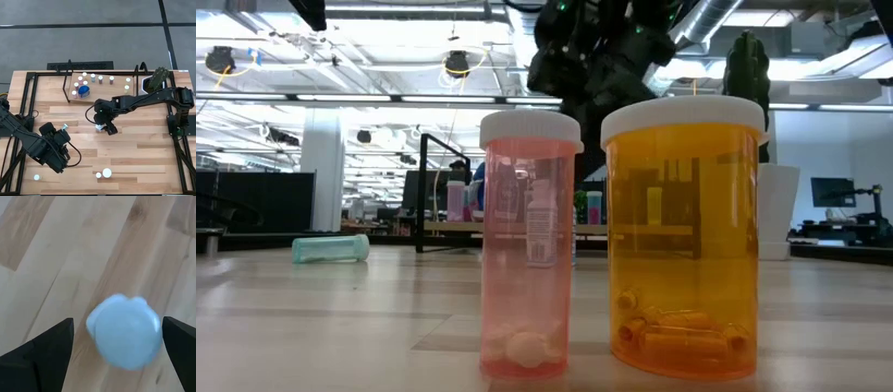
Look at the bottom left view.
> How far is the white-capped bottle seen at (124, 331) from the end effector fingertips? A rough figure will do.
I'd put it at 1 centimetre.
